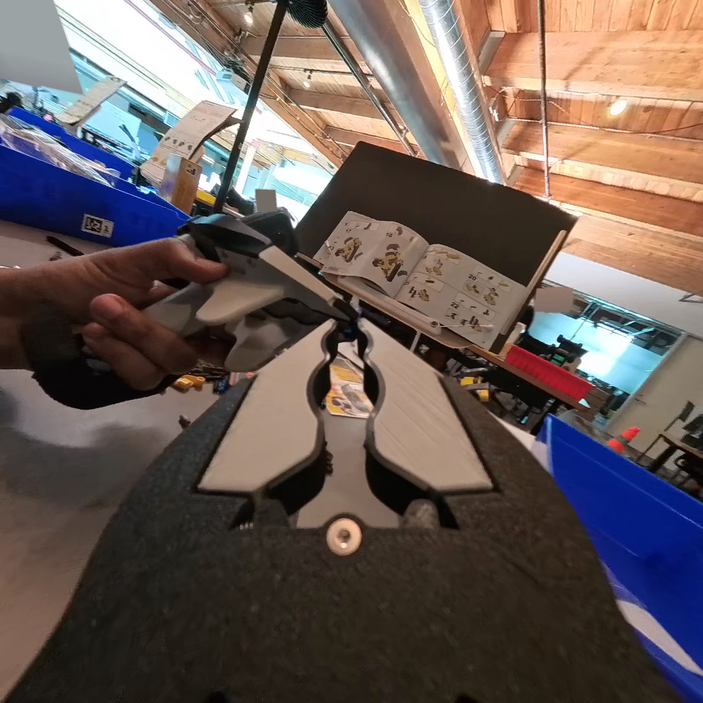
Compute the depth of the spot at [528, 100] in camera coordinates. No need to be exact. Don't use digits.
One hundred thirty-nine inches
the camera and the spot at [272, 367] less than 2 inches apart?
No
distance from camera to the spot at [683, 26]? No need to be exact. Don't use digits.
Eighty-eight inches
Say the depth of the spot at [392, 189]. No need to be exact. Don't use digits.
Twenty-three inches
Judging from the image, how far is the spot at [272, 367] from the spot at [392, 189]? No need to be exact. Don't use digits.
Twenty-three inches
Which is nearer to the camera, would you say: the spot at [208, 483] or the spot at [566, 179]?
The spot at [208, 483]
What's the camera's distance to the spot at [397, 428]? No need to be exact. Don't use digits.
Three inches
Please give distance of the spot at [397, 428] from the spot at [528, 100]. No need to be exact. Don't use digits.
One hundred ninety-nine inches
